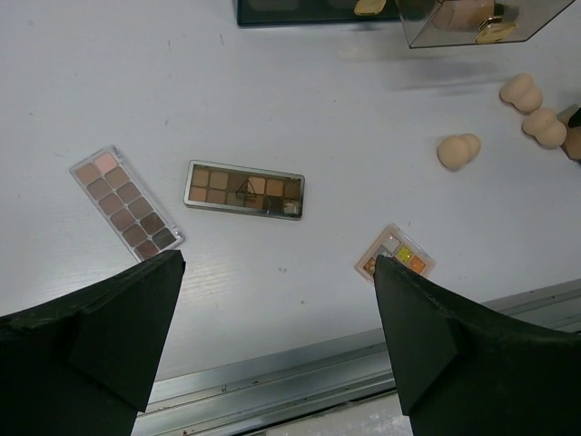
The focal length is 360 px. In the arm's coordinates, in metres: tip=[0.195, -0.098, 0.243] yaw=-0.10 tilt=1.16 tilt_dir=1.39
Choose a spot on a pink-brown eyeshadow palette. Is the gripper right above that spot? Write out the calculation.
Pink-brown eyeshadow palette: pixel (105, 176)
Spot straight below the gripper: (242, 295)
Error right in the picture ≈ -0.150 m
Error up in the picture ≈ 0.119 m
Picture right, in the arm's axes = (cos(yaw), sin(yaw)) = (cos(-0.10), sin(-0.10)) = (0.995, -0.100)
Picture up, in the arm's axes = (-sin(yaw), cos(yaw)) = (0.100, 0.995)
Move = error right × picture right + error up × picture up = -0.150 × (0.995, -0.100) + 0.119 × (0.100, 0.995) = (-0.137, 0.133) m
New position = tip + move = (0.195, -0.098) + (-0.137, 0.133) = (0.058, 0.035) m
Distance to move = √((-0.137)² + 0.133²) = 0.191 m
Lined up (within 0.02 m)? 0.191 ≥ 0.02, so no
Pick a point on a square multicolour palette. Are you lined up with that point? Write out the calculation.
Square multicolour palette: pixel (394, 244)
Spot straight below the gripper: (242, 295)
Error right in the picture ≈ 0.172 m
Error up in the picture ≈ 0.061 m
Picture right, in the arm's axes = (cos(yaw), sin(yaw)) = (cos(-0.10), sin(-0.10)) = (0.995, -0.100)
Picture up, in the arm's axes = (-sin(yaw), cos(yaw)) = (0.100, 0.995)
Move = error right × picture right + error up × picture up = 0.172 × (0.995, -0.100) + 0.061 × (0.100, 0.995) = (0.177, 0.043) m
New position = tip + move = (0.195, -0.098) + (0.177, 0.043) = (0.372, -0.055) m
Distance to move = √(0.177² + 0.043²) = 0.182 m
Lined up (within 0.02 m)? 0.182 ≥ 0.02, so no
